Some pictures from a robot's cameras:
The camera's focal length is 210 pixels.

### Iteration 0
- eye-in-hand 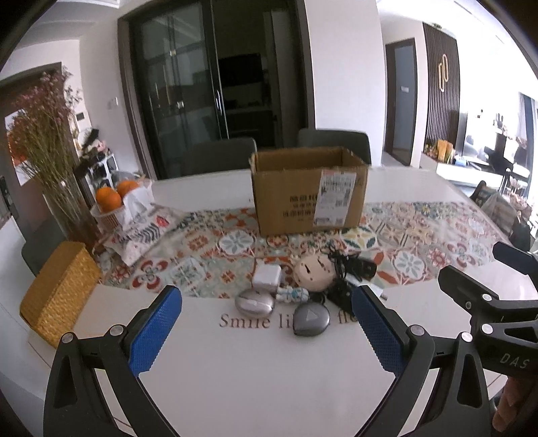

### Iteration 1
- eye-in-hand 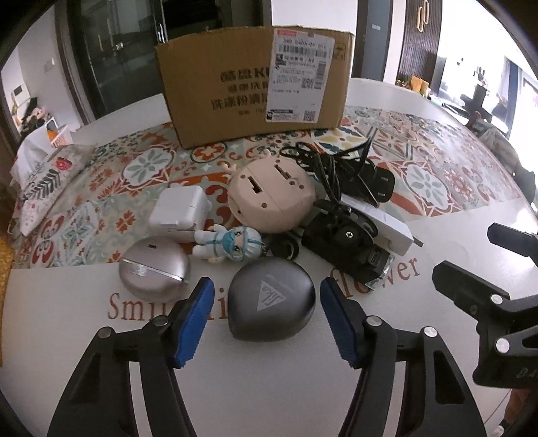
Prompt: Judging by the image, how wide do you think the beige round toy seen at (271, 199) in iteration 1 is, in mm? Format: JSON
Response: {"result_mm": 69}

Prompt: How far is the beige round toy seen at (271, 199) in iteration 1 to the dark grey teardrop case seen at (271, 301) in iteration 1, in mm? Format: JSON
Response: {"result_mm": 75}

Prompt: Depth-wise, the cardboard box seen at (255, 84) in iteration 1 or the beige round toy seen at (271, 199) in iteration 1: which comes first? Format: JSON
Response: {"result": "beige round toy"}

